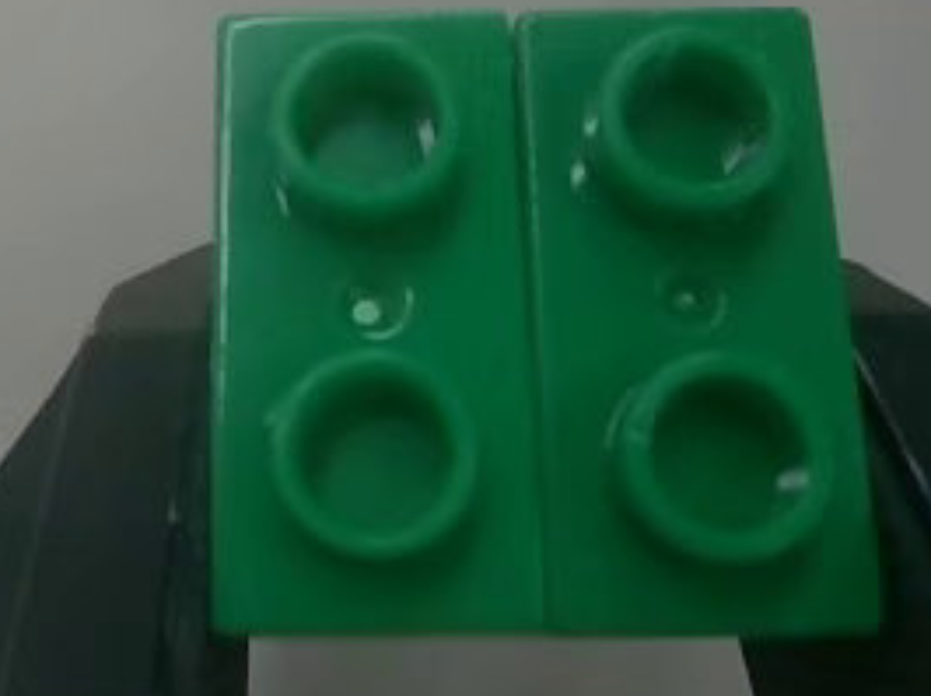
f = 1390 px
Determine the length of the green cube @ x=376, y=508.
Best guess, 3.2 cm.
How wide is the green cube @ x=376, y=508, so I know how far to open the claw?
Close to 1.6 cm.
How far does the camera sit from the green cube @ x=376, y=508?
Maybe 7.0 cm.
